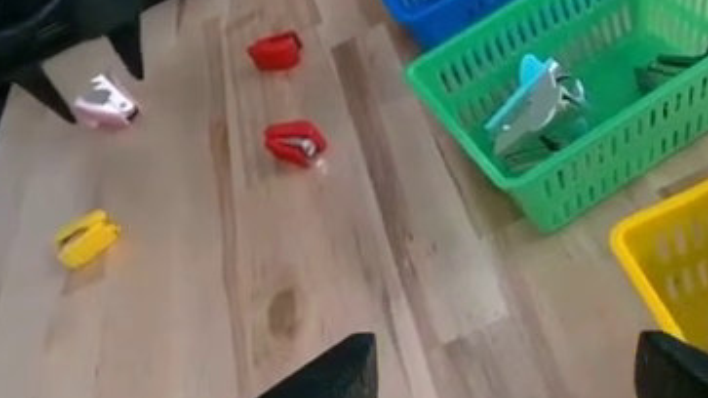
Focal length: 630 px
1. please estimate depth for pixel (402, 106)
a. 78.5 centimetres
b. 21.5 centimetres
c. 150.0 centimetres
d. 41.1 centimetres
d. 41.1 centimetres
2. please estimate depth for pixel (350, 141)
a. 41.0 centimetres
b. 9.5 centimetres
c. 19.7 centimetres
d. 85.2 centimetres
a. 41.0 centimetres
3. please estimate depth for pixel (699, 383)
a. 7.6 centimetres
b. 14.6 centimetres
a. 7.6 centimetres
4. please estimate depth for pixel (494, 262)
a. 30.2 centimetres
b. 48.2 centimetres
a. 30.2 centimetres
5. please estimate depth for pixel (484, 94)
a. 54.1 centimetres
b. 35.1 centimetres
b. 35.1 centimetres
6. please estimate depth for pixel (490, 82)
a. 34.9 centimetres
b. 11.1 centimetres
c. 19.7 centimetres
a. 34.9 centimetres
